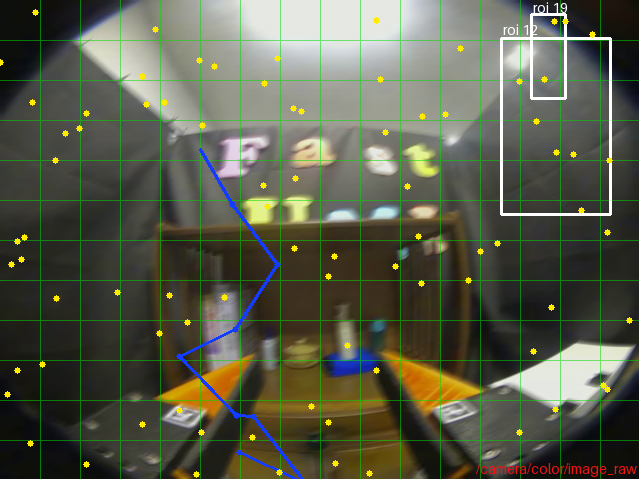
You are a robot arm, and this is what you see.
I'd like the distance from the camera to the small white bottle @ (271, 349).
approx. 525 mm
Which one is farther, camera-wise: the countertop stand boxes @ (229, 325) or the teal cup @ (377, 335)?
the teal cup
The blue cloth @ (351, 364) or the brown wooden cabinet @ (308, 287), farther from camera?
the brown wooden cabinet
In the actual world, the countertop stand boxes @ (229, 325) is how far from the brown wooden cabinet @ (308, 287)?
approx. 285 mm
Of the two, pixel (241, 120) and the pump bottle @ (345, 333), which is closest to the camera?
the pump bottle @ (345, 333)
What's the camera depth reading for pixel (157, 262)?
approx. 357 mm
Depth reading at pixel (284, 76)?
approx. 1986 mm
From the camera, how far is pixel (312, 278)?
approx. 701 mm
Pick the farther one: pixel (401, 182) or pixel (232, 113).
pixel (232, 113)
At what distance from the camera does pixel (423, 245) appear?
approx. 535 mm
